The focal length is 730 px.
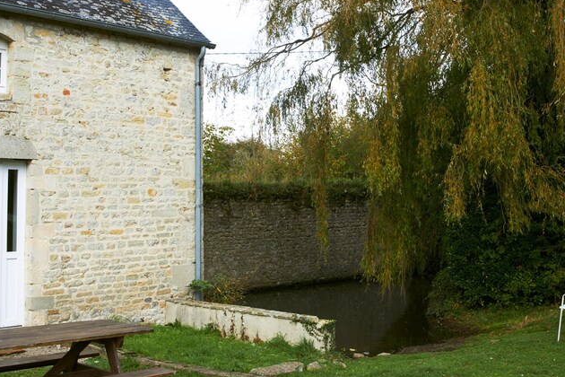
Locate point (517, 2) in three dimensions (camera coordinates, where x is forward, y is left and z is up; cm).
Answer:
(879, -292, 231)

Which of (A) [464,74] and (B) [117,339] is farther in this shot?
(A) [464,74]

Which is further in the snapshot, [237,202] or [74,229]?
[237,202]

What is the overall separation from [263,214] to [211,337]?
8754mm

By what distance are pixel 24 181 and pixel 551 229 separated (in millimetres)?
7292

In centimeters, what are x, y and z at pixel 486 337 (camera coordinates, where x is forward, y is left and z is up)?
(953, -271, -196)

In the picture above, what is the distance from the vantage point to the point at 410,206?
386 inches

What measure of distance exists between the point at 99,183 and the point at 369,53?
385 centimetres

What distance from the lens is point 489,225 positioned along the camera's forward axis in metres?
11.0

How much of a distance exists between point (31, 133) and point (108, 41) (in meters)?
1.55

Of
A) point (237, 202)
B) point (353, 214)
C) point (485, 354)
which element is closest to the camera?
point (485, 354)

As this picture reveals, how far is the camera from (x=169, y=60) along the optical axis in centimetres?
980

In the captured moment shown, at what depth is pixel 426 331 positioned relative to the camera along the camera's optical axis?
1142 centimetres

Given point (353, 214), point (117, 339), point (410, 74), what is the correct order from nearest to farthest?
point (117, 339) < point (410, 74) < point (353, 214)

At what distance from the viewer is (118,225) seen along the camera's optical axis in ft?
30.3

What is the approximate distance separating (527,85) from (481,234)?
3028mm

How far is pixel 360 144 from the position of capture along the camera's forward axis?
10612 mm

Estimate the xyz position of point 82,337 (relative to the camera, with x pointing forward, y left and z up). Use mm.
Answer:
(4649, 1237, -923)

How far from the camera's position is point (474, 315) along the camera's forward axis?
1130 centimetres

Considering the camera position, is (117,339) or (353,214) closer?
(117,339)

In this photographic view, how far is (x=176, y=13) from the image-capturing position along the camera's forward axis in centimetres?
1032

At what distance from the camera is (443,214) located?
10027mm

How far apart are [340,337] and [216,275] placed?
5.19 meters
